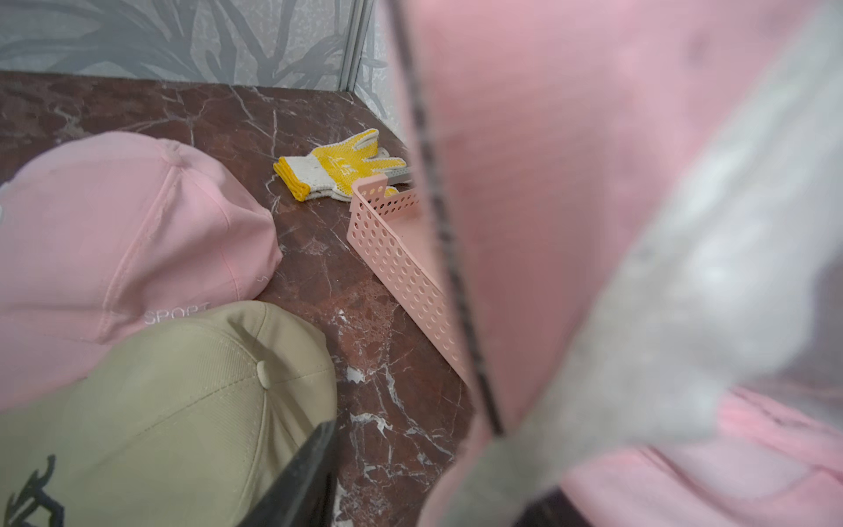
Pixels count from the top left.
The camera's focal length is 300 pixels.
Query: Which way should the wrist camera pan, right or left, to push the pink cap at (138,240) out of the image soonest?
Result: right
Query: Suppose you tipped the photo onto its side so its top edge faced right. Which of the pink cap at (138,240) or the beige cap at (168,440) would sit nearer the left edge?
Result: the beige cap
Query: Measured horizontally, which side edge of the photo is a shorter distance from the beige cap at (168,440): right or left?
Result: left
